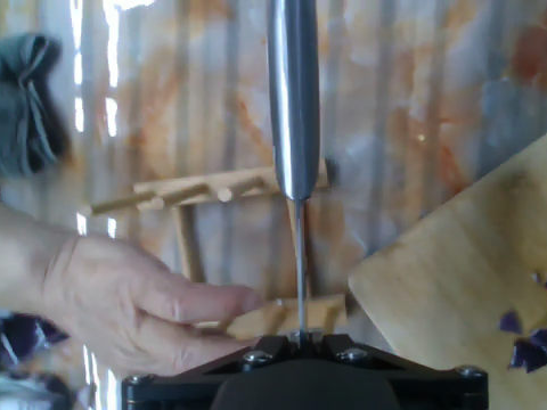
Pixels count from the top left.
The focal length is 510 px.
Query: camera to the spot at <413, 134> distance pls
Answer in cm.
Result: 39.2 centimetres
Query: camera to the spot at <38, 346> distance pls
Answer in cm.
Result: 46.2 centimetres
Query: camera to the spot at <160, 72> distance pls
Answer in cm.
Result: 42.1 centimetres
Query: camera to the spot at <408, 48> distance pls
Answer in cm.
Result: 38.4 centimetres
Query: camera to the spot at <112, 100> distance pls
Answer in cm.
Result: 43.1 centimetres
